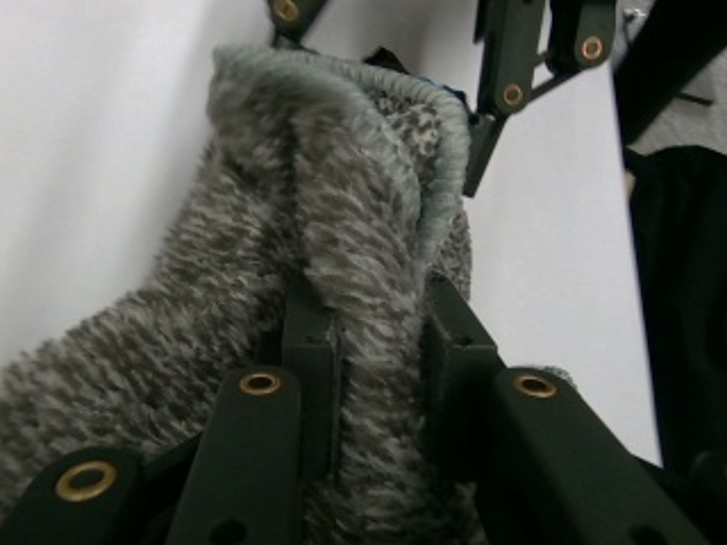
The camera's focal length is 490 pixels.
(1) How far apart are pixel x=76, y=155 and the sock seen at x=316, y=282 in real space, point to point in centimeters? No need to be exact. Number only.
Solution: 15
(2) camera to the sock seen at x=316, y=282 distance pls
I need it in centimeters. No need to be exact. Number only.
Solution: 9
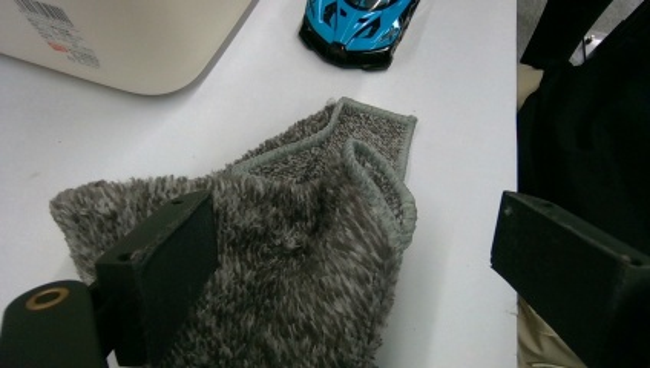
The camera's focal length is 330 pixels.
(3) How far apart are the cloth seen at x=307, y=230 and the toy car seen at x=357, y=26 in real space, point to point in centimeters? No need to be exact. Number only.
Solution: 14
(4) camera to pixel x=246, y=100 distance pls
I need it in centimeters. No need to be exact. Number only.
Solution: 21
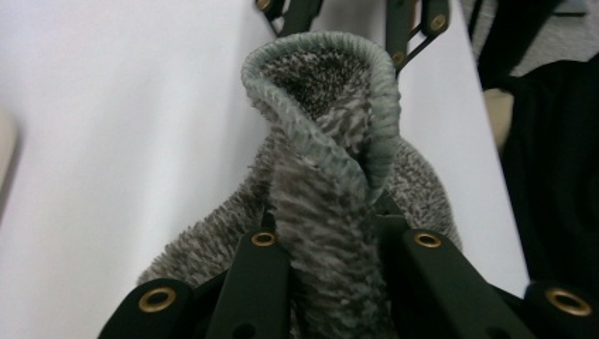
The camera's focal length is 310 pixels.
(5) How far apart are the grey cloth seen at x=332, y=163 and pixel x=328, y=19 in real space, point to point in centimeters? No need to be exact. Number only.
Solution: 21
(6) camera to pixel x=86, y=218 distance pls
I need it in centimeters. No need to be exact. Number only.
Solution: 19
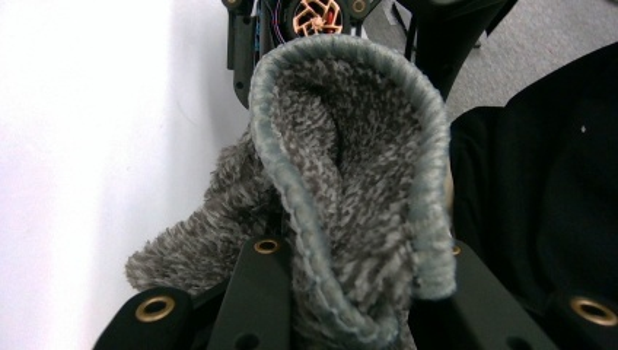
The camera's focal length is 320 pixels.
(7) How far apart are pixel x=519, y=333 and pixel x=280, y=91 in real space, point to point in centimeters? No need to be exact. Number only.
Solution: 8
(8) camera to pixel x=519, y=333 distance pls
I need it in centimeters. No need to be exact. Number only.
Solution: 5
